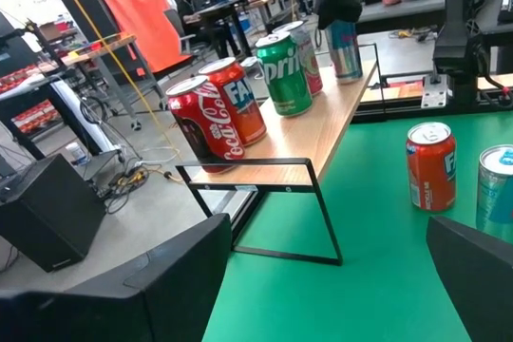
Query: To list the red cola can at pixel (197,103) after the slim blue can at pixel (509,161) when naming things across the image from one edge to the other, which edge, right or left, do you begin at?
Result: Right.
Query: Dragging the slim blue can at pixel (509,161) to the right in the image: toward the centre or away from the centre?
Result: Away from the centre.
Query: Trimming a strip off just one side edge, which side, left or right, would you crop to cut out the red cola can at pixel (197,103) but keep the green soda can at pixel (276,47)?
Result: Left.
